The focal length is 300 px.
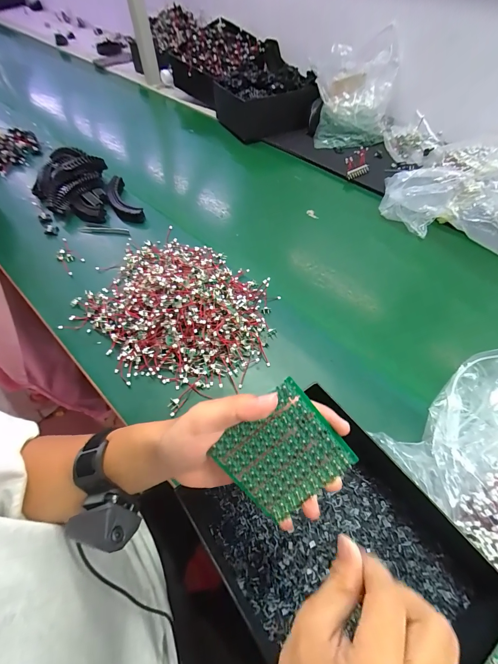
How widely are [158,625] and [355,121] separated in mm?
1115

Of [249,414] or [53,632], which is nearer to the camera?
[249,414]

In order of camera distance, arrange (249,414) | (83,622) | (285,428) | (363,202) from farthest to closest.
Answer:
(363,202) → (83,622) → (285,428) → (249,414)

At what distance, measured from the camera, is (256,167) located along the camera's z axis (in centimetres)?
89.5

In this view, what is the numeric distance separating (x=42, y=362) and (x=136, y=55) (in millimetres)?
1065

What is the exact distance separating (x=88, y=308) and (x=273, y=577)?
0.450 meters

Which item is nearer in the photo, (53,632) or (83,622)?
(53,632)

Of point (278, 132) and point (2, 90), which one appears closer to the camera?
point (278, 132)

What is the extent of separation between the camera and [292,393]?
8.71 inches

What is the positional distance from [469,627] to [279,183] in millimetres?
959

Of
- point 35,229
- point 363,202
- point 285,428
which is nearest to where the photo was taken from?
point 285,428

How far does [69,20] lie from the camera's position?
1670mm

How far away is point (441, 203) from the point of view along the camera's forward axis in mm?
603

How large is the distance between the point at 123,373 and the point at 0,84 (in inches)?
88.65

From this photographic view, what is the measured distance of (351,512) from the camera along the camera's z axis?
302 mm

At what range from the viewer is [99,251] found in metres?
0.579

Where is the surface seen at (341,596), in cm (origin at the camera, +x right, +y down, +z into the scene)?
(5.6, 16.1, 17.8)

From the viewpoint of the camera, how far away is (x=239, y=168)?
0.946 m

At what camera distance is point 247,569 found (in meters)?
0.279

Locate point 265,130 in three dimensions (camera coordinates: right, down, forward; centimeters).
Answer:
(4.4, -56.0, 86.4)

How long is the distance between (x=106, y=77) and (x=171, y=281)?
48.47 inches

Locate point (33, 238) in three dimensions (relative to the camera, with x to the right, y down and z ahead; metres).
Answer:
(-0.436, -0.186, 0.608)

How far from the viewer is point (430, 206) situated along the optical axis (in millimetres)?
609
